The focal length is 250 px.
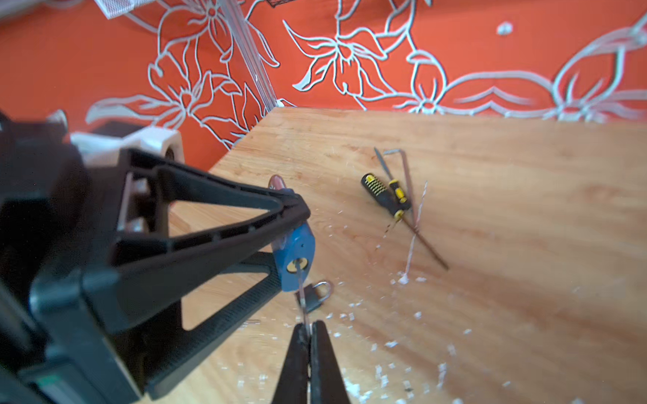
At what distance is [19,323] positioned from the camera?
0.06m

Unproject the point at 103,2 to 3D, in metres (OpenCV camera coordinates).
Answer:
(-0.408, -0.348, 0.425)

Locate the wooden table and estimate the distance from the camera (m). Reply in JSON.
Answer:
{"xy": [501, 293], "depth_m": 0.300}

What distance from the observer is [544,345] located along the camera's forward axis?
0.26 metres

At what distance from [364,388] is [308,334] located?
24.5 centimetres

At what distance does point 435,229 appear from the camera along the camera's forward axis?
37.3 centimetres

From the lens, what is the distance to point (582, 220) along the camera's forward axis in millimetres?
327

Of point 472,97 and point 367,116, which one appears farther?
point 367,116

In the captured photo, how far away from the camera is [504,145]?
0.43 m

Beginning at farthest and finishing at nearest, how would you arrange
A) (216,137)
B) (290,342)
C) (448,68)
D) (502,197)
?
1. (216,137)
2. (448,68)
3. (502,197)
4. (290,342)

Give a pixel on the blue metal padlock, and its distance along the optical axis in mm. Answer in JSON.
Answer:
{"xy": [294, 253], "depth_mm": 115}

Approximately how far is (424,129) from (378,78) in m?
0.17

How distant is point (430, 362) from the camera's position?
277 mm

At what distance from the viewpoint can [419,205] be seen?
40.7cm

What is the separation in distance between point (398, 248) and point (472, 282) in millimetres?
95

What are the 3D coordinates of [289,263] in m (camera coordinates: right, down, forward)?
(-0.017, 0.027, 0.117)

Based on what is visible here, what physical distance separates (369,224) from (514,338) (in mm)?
209

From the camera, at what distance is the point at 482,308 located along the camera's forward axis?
29.6 centimetres

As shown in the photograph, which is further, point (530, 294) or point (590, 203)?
point (590, 203)

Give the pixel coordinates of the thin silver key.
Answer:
[303, 299]
